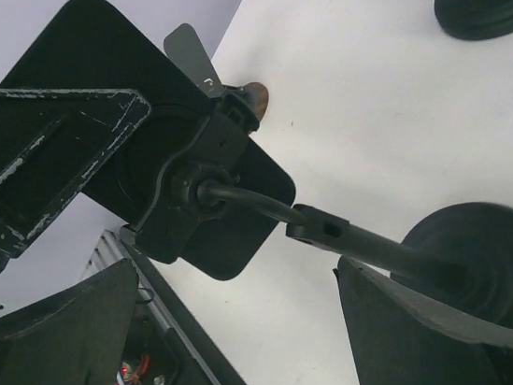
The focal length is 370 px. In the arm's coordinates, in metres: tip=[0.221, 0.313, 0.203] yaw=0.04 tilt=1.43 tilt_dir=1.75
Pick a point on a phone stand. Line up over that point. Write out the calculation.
Phone stand: at (366, 243)
Going straight down, the gripper lands at: (424, 331)
Gap right in the image ~ 0.019 m (as if seen from straight overhead; perspective puts the point's pixel left of the landing spot)
Gap up in the image ~ 0.028 m
Image right, in the arm's axes = (cos(yaw), sin(yaw)) = (cos(0.04), sin(0.04)) = (0.999, 0.040)
Image up, in the arm's axes = (-sin(yaw), cos(yaw)) = (-0.040, 0.999)
Move = gap right * image right + gap up * image up = 0.019 * (0.999, 0.040) + 0.028 * (-0.040, 0.999) = (0.018, 0.029) m
Goal = tip + move = (0.221, 0.313) + (0.018, 0.029) = (0.239, 0.342) m
Distance to move = sqrt(0.018**2 + 0.029**2) = 0.034 m
Lined up before moving (within 0.02 m)? 0.034 >= 0.02, so no
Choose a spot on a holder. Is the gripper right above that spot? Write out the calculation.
Holder: at (189, 193)
Going straight down, the gripper lands at: (424, 331)
Gap right in the image ~ -0.012 m
Gap up in the image ~ 0.031 m
Image right, in the arm's axes = (cos(yaw), sin(yaw)) = (cos(0.04), sin(0.04)) = (0.999, 0.040)
Image up, in the arm's axes = (-sin(yaw), cos(yaw)) = (-0.040, 0.999)
Move = gap right * image right + gap up * image up = -0.012 * (0.999, 0.040) + 0.031 * (-0.040, 0.999) = (-0.013, 0.030) m
Goal = tip + move = (0.221, 0.313) + (-0.013, 0.030) = (0.208, 0.343) m
Distance to move = sqrt((-0.013)**2 + 0.030**2) = 0.033 m
Lined up (within 0.02 m)? 0.033 >= 0.02, so no
